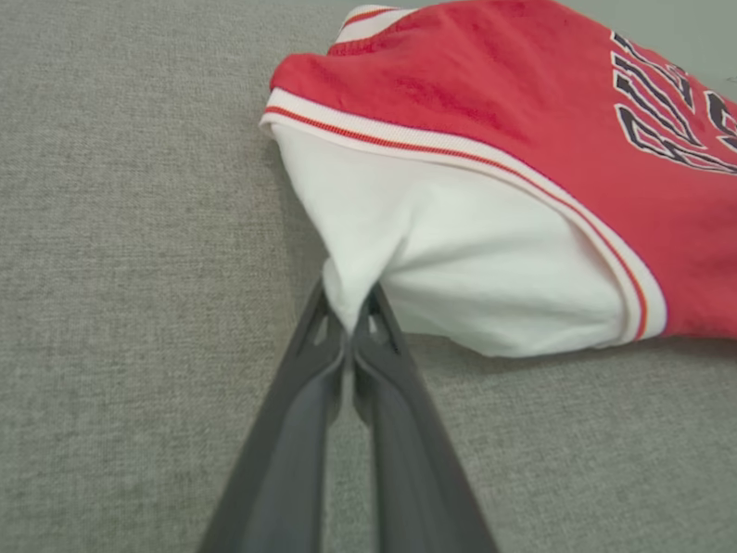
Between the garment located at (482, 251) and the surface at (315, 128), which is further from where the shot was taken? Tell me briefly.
The surface at (315, 128) is farther.
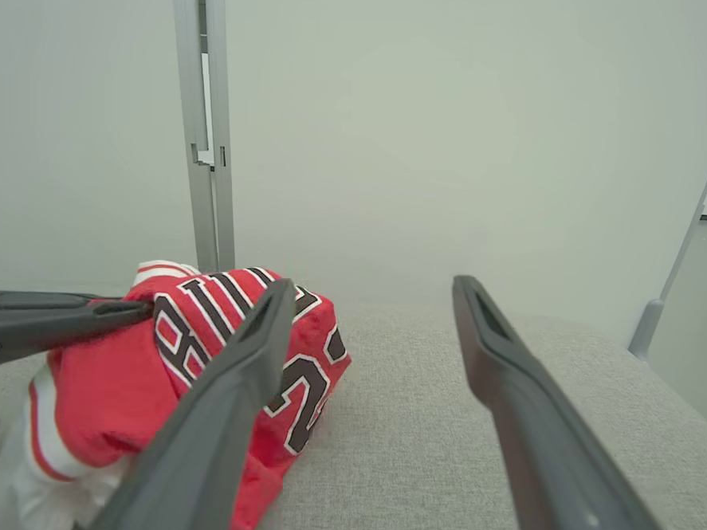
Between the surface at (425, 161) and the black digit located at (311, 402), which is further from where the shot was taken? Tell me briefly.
The surface at (425, 161) is farther.
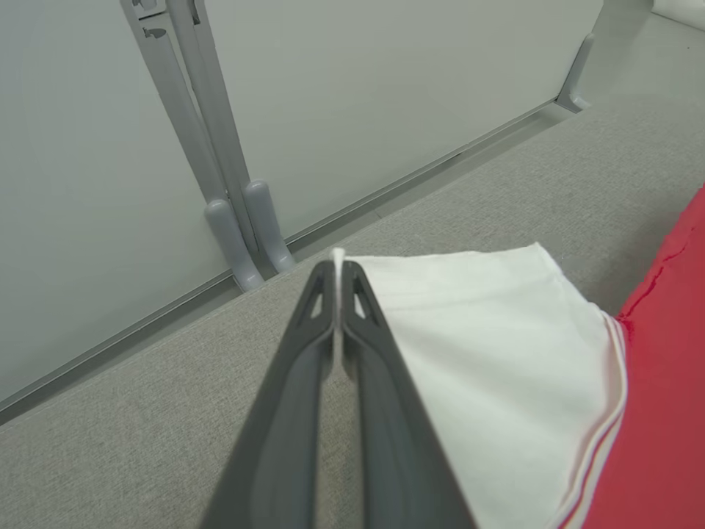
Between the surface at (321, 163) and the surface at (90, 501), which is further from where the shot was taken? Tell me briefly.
The surface at (321, 163) is farther.
